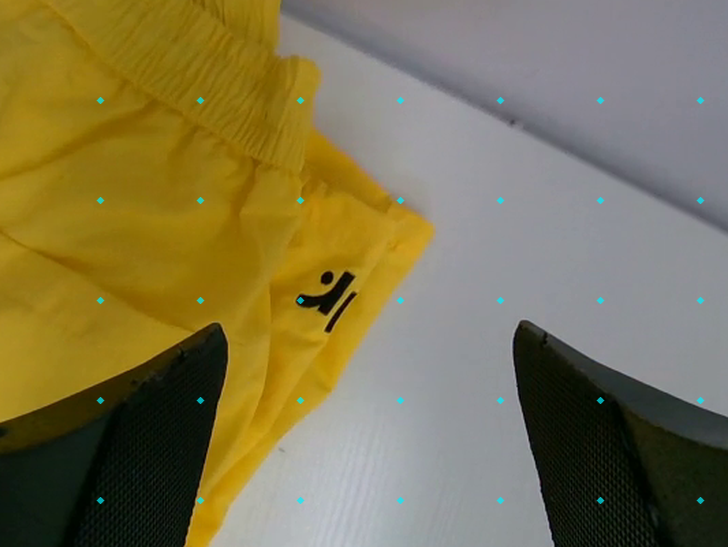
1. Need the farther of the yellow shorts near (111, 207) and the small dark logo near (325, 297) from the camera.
the small dark logo
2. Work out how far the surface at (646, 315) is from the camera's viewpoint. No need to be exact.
around 37 cm
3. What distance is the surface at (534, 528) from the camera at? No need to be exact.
around 35 cm
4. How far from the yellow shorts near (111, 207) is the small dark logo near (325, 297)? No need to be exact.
around 11 cm
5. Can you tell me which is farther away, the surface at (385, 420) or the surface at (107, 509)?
the surface at (385, 420)
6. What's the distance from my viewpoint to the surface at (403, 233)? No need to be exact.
around 29 cm
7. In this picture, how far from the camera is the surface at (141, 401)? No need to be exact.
around 9 cm
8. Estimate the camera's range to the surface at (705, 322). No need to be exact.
around 39 cm
